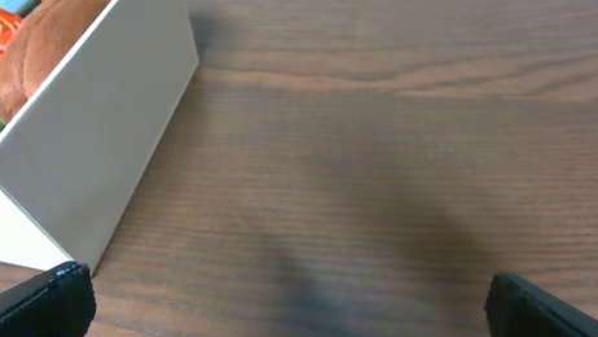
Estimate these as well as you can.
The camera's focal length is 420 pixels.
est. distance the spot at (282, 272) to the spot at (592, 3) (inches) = 14.9
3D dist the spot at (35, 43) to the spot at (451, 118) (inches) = 10.3
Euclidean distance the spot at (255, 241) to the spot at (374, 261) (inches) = 2.6
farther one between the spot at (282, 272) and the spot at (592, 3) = spot at (592, 3)
